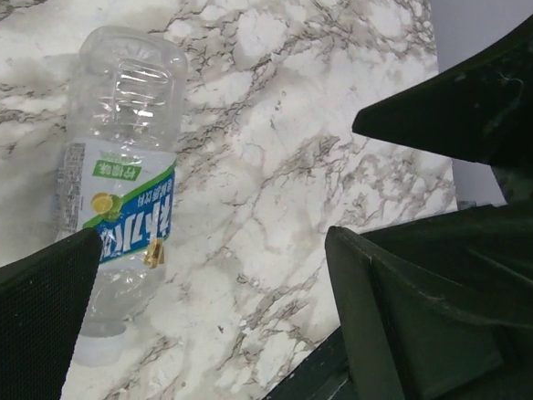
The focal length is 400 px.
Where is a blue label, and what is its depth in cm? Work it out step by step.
Pixel: (127, 226)
Opposite edges: (125, 196), (151, 238)
Span in the image = √((151 - 125)² + (238 - 196)²) = 49 px
True span ≈ 2.9 cm
Depth = focal length · true span / span in the image = 400 · 2.9 / 49 = 23.7 cm
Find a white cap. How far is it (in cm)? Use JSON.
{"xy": [98, 350], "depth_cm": 27.4}
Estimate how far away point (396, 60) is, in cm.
54.0
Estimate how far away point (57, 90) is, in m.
0.258
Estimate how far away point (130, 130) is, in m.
0.226
